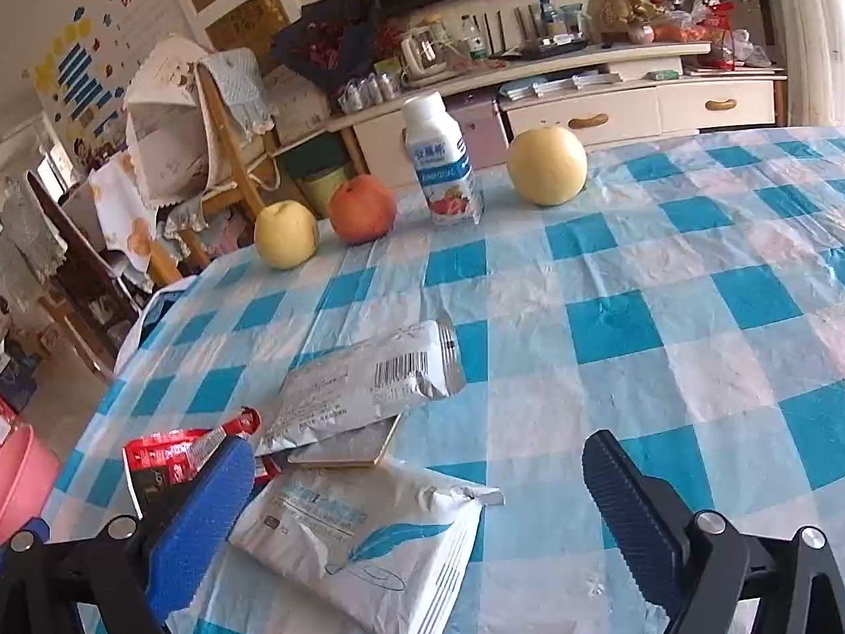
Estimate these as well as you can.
Query: Does the barcode miss out on being the more distant of it and the bottle at (x=432, y=132) from the lens?
Result: Yes.
Query: To centre the yellow apple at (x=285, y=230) in a zoomed-in view, which direction should the image itself be dragged, right or left?
Result: Right.
Query: Turned a quarter turn counterclockwise, would the yellow apple sit above the bottle at (x=432, y=132) in the picture?
Result: No.
